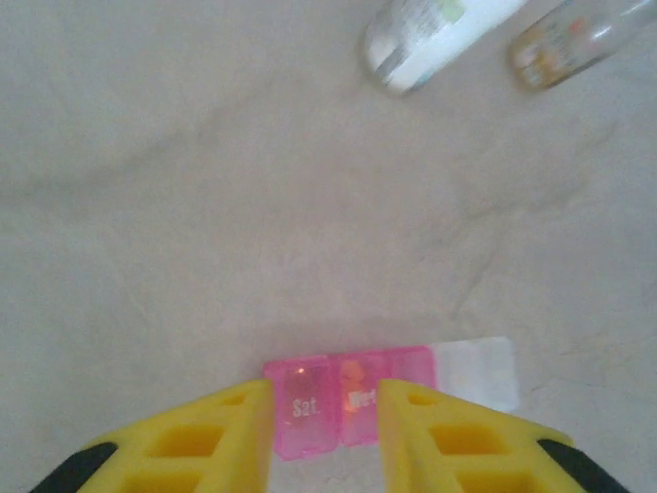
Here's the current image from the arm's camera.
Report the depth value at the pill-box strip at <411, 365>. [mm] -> 197 mm
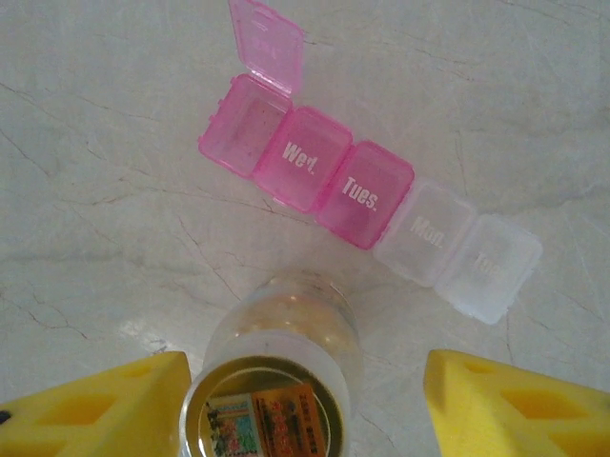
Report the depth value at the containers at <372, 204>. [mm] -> 151 mm
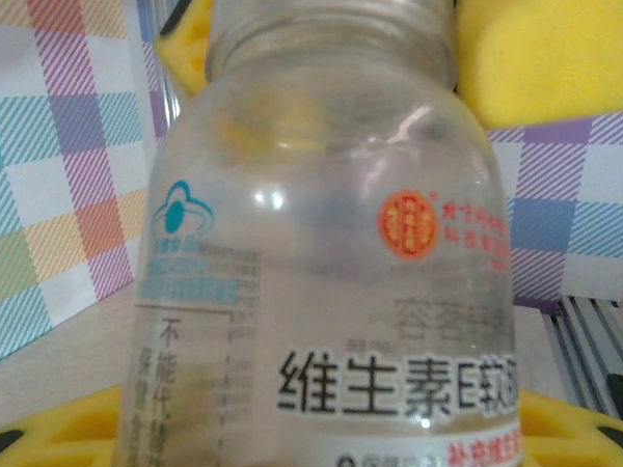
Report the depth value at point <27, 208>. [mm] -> 572 mm
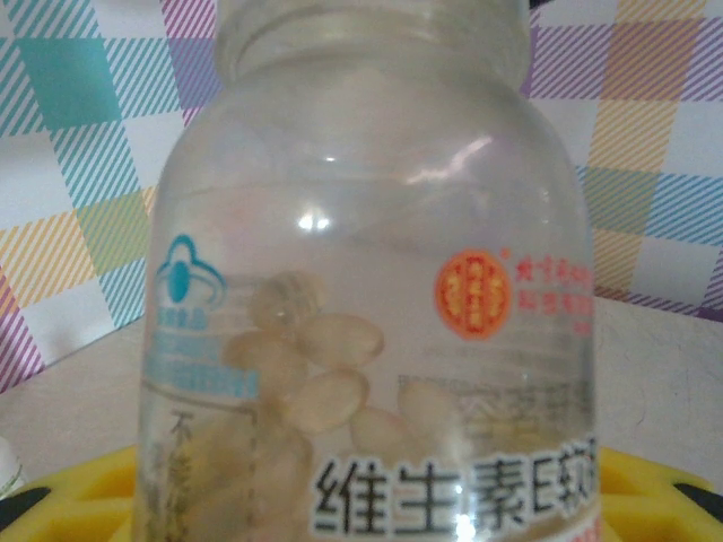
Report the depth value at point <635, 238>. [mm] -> 616 mm
